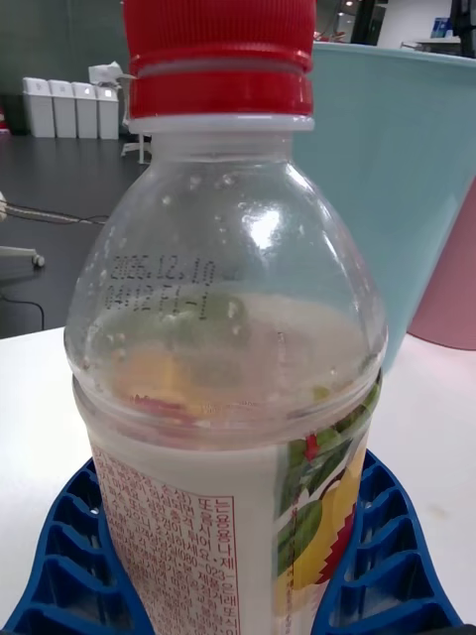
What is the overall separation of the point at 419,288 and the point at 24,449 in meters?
0.282

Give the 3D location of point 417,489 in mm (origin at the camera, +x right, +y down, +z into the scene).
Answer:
(110, 103, 233)

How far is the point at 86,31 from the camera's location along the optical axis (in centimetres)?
526.5

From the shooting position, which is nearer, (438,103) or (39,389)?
(438,103)

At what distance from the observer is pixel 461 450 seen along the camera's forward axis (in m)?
0.264

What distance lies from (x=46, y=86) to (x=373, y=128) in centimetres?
602.3

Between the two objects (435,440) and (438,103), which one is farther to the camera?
(435,440)

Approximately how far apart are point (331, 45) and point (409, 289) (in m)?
0.158

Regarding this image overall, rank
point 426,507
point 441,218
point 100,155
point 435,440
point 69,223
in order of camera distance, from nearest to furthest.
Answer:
point 426,507, point 441,218, point 435,440, point 69,223, point 100,155

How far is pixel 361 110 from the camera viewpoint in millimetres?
205

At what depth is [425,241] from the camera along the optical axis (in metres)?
0.250

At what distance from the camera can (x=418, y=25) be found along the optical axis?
5972mm

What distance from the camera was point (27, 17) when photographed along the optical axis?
4875 millimetres

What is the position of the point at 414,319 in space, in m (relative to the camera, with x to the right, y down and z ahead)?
(0.175, 0.000, 0.383)

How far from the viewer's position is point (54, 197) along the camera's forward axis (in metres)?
3.225

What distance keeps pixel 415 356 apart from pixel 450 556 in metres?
0.191

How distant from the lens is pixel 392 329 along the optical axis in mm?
292
